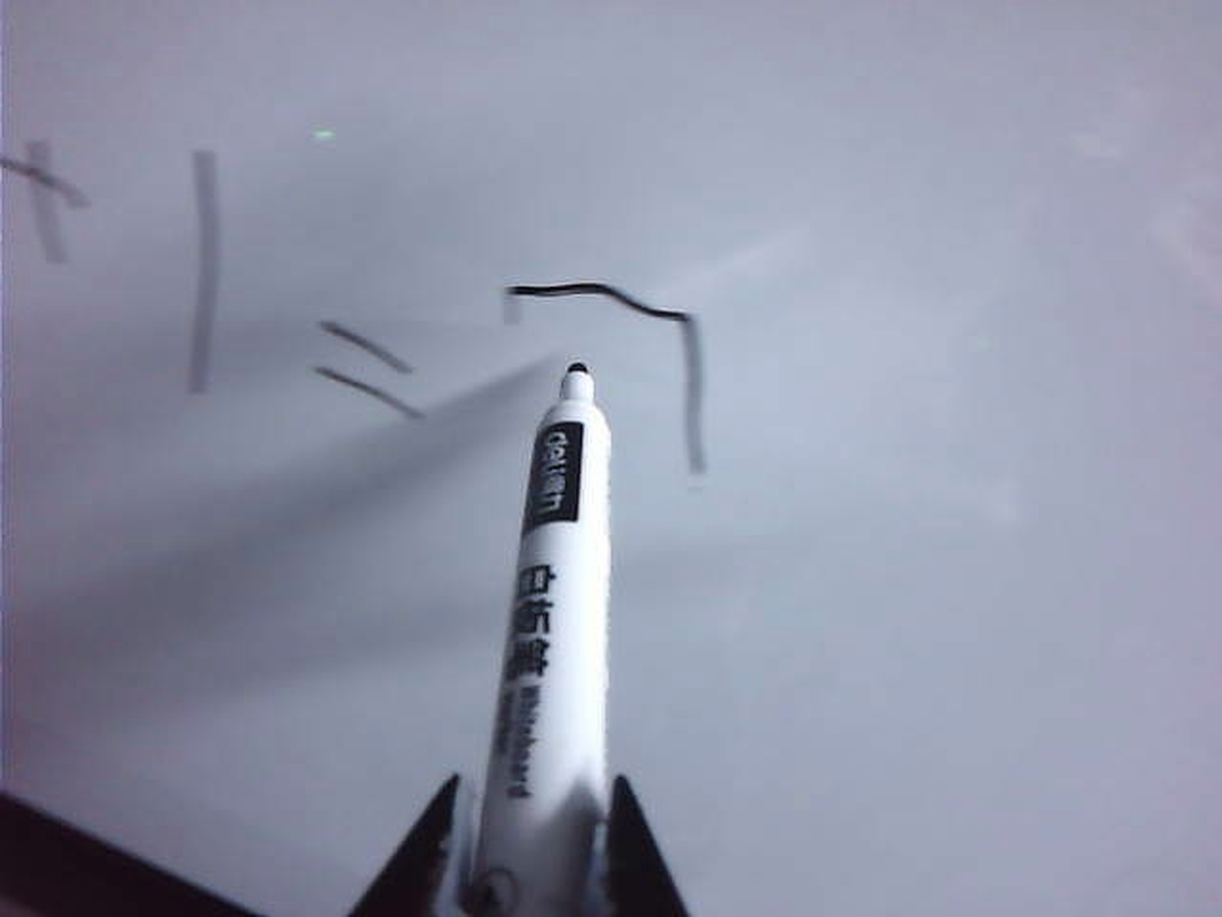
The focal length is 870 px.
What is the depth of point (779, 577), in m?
0.22
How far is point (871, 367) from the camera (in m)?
0.19
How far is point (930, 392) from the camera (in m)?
0.19
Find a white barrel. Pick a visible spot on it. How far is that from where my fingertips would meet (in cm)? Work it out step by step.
Where the fingertips would meet: pixel (540, 794), depth ~ 9.6 cm
White barrel: pixel (545, 788), depth ~ 10.0 cm
Forward = object depth - fingertip depth = 10.0 - 9.6 = 0.4 cm
Right of the fingertips ~ 0.0 cm
Down from the fingertips ~ 0.1 cm
Total distance = sqrt(forward**2 + right**2 + down**2) = sqrt(0.4**2 + 0.0**2 + 0.1**2) = 0.4 cm
